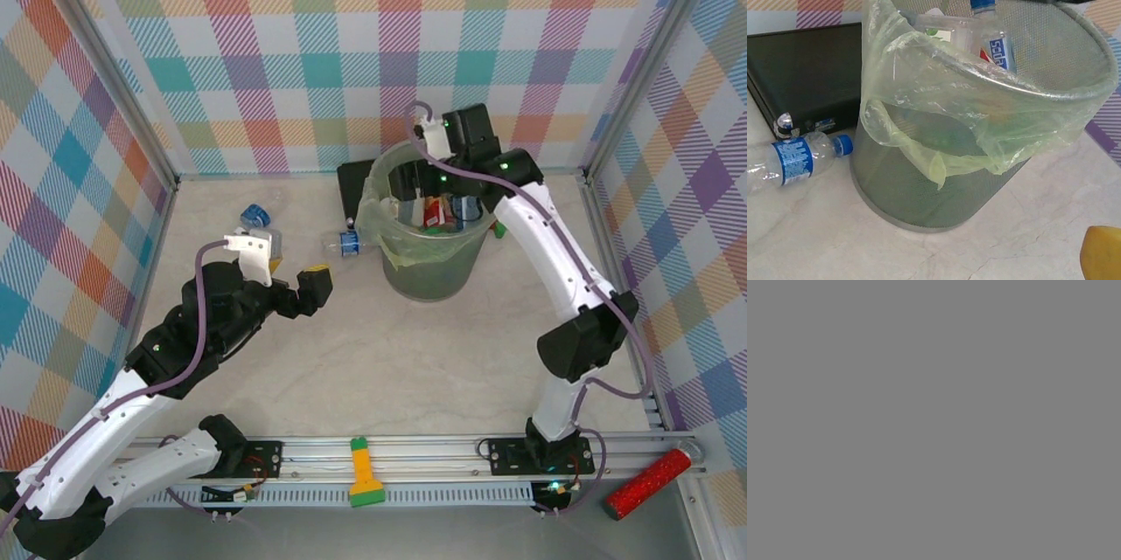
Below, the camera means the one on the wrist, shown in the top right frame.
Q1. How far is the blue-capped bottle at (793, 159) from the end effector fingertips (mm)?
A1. About 369 millimeters.

